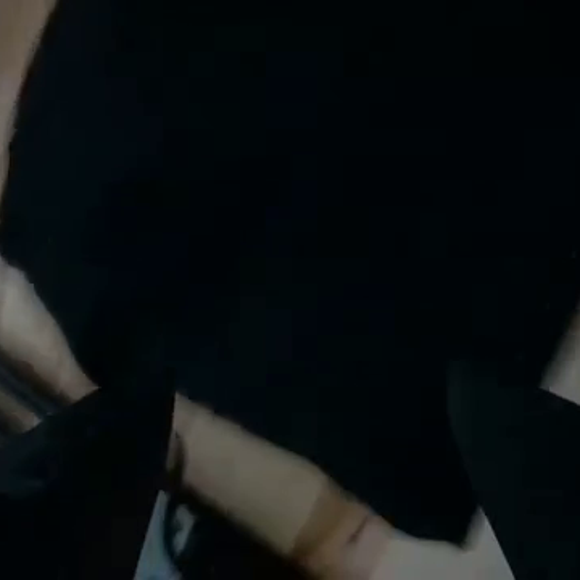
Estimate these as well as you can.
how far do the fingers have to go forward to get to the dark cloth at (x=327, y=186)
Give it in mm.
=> 159 mm
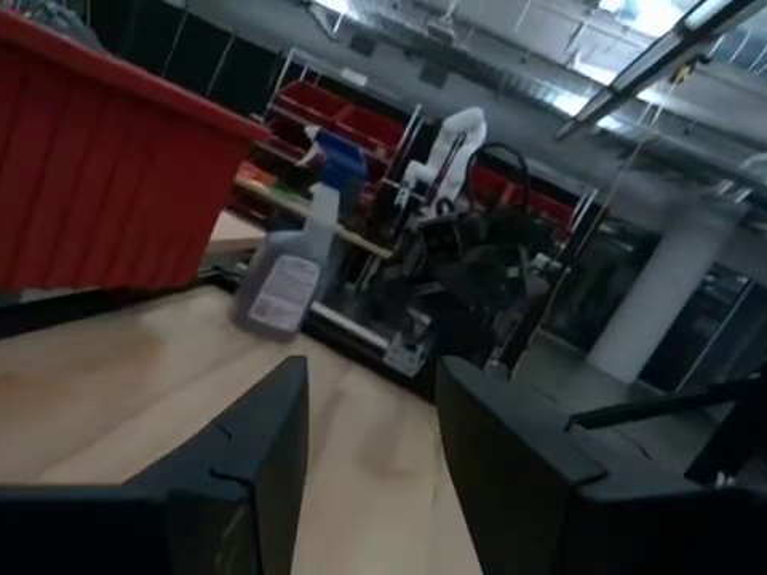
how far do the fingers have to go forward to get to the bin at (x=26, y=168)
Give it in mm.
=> 288 mm
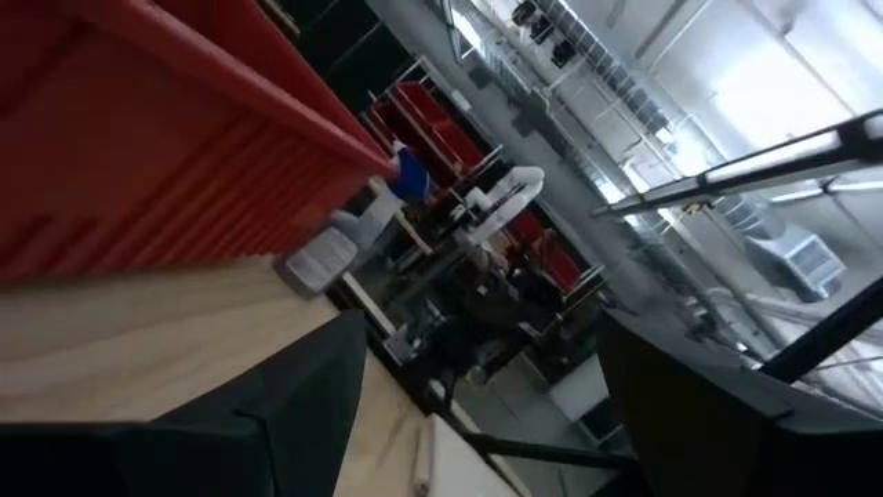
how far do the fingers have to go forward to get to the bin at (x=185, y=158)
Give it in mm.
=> 214 mm
